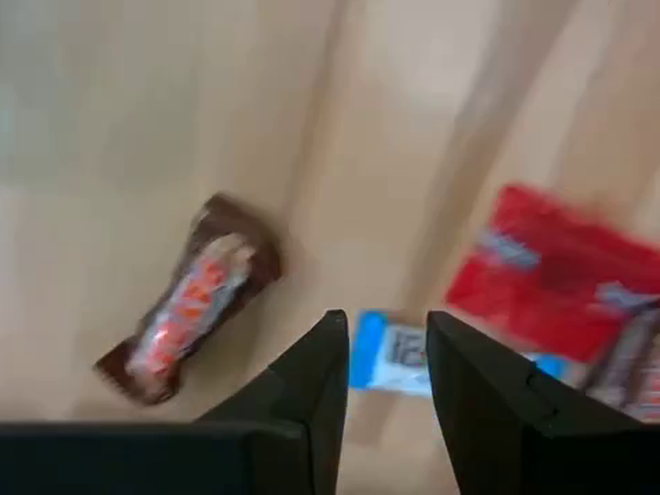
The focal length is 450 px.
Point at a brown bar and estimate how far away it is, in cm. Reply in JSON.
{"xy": [189, 315], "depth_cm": 17.3}
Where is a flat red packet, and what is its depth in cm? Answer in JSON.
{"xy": [578, 277], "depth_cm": 19.5}
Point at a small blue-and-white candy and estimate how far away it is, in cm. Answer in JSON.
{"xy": [388, 356], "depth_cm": 19.8}
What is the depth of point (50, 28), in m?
0.16
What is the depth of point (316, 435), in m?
0.06
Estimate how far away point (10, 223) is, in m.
0.18
